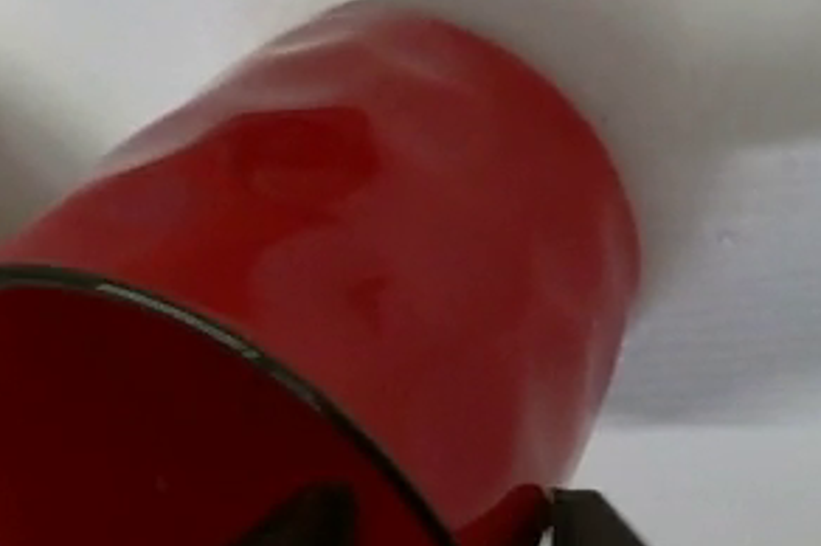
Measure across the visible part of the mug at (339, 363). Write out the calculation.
True size: about 7.2 cm
Edges: (33, 224), (571, 469)
Size in pixels = sqrt((571 - 33)^2 + (469 - 224)^2) = 591 px
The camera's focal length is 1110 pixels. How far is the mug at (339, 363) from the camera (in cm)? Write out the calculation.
Distance = focal length * true size / size in pixels = 1110 * 7.2 / 591 = 13.5 cm
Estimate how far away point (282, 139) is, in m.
0.14
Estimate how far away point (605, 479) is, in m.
0.23
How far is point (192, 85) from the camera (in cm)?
20.6
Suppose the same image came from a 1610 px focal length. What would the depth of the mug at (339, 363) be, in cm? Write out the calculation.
Distance = focal length * true size / size in pixels = 1610 * 7.2 / 591 = 19.6 cm
